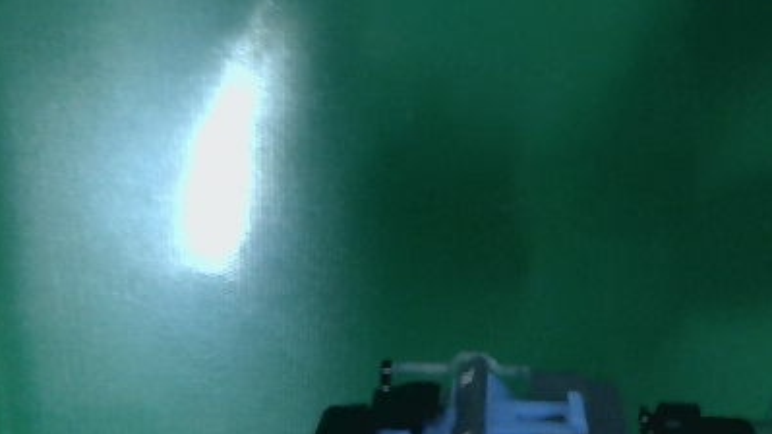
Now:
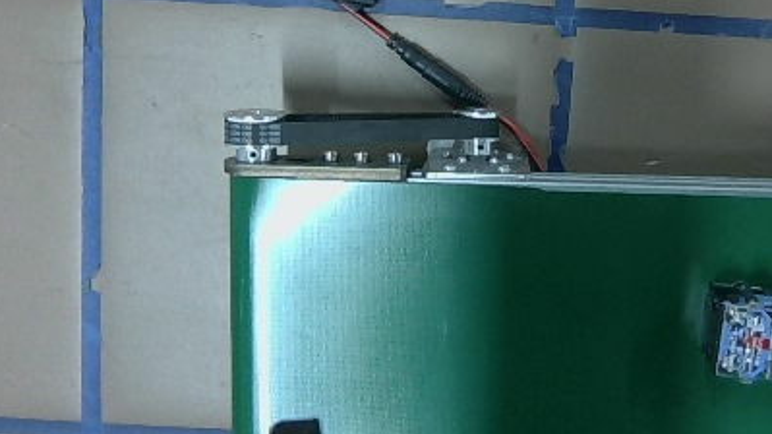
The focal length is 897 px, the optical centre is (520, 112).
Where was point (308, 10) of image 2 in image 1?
out of view
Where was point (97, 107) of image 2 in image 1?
out of view
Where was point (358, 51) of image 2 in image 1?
out of view
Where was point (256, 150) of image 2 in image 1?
out of view
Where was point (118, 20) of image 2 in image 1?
out of view
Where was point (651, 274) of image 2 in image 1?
out of view
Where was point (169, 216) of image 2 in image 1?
out of view
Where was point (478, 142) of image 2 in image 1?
out of view
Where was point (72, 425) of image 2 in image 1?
out of view
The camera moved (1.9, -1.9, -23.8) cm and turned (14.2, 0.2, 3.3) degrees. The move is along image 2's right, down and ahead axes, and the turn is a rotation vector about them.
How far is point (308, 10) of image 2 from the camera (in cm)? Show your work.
Same point in image 1: out of view, so can't triangulate
Depth: about 45.7 cm
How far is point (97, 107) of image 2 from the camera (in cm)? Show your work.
Same point in image 1: out of view, so can't triangulate
Depth: about 46.0 cm
